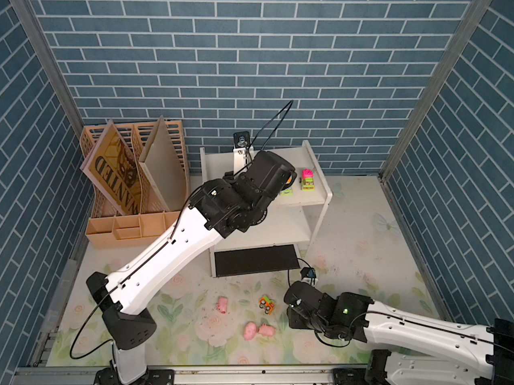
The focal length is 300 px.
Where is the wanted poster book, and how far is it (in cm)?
(111, 163), 94.5 cm
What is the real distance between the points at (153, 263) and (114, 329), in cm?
10.2
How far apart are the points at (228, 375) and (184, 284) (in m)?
0.28
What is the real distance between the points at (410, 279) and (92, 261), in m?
1.03
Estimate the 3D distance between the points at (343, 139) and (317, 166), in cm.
47.5
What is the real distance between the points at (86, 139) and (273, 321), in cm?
84.2
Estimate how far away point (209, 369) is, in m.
0.78
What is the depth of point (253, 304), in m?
0.89
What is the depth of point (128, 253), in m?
1.00
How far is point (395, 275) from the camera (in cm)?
95.9
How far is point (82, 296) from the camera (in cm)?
91.3
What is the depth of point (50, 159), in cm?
92.6
